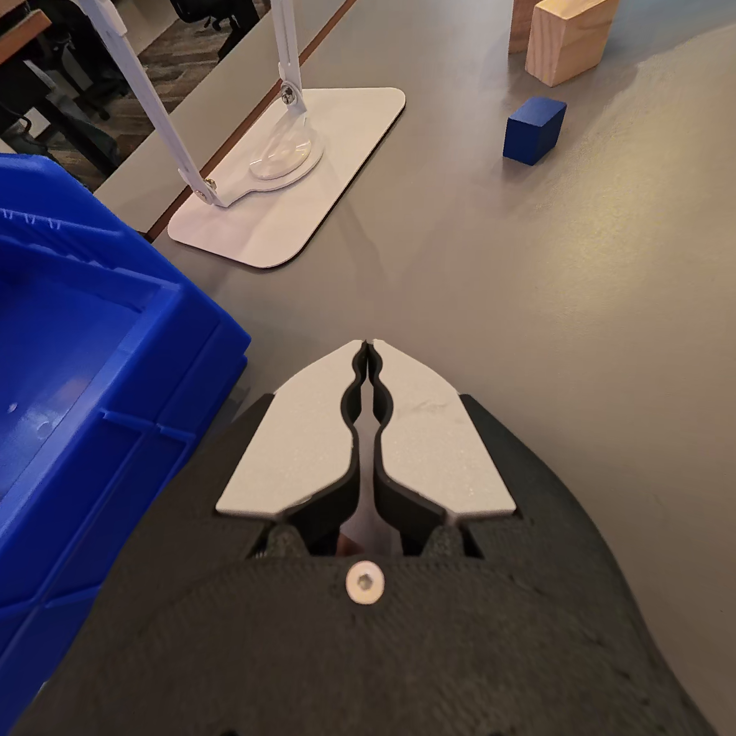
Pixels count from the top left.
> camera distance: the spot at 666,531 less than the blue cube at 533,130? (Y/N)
Y
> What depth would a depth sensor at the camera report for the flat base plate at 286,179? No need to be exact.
273 millimetres
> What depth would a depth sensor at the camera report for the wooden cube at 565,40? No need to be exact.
218 millimetres
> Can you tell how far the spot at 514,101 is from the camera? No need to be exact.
249 millimetres
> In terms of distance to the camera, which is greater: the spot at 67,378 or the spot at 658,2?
the spot at 658,2
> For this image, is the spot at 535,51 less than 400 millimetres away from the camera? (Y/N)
Y
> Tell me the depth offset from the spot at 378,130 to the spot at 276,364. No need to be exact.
-72 millimetres
